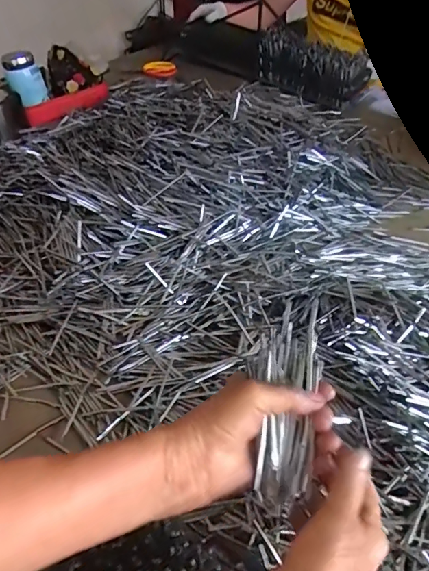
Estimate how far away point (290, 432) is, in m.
0.335
